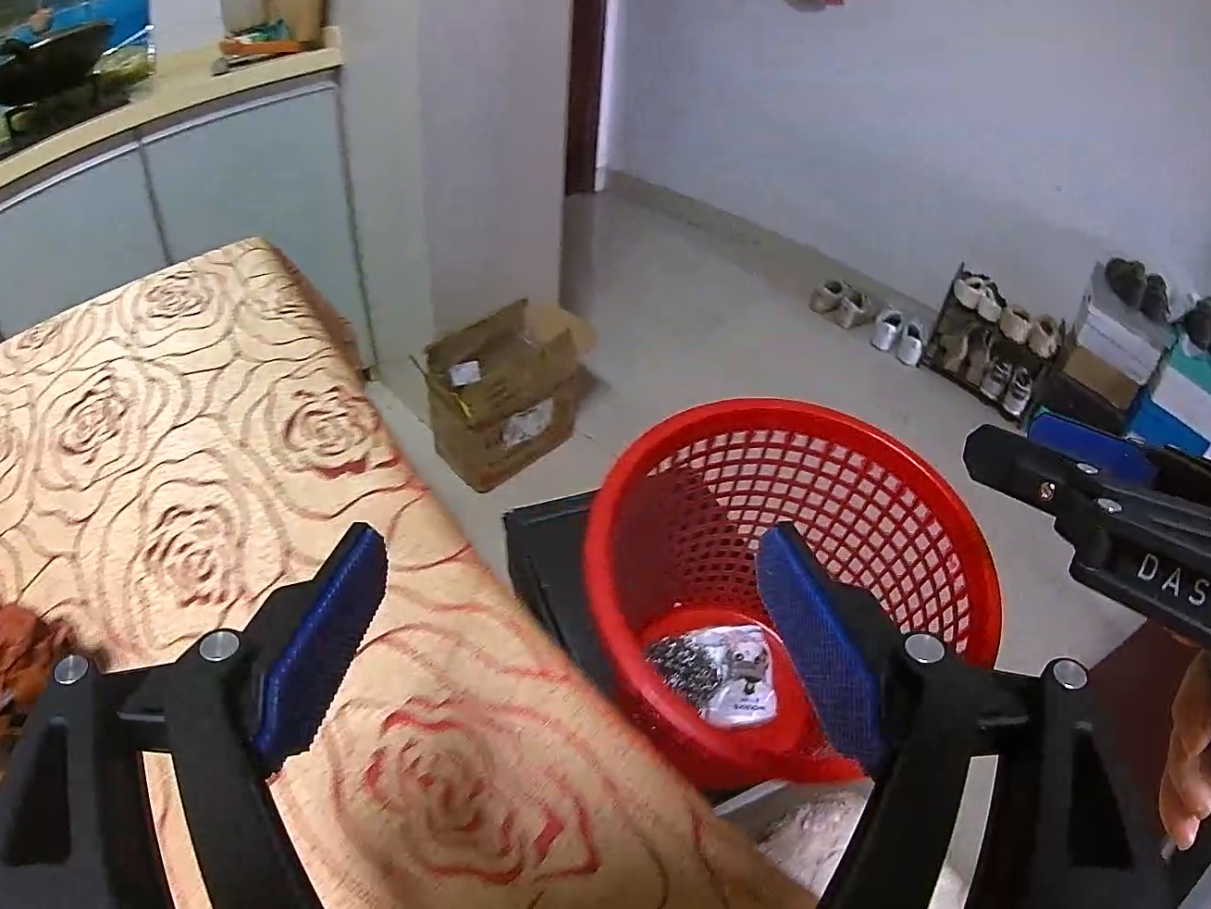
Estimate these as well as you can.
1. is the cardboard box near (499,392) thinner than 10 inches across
no
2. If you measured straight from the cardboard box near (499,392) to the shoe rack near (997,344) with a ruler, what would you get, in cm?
138.5
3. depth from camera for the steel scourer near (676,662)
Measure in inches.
12.8
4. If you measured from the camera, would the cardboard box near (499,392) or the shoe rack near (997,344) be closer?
cardboard box
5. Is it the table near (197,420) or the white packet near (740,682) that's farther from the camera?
white packet
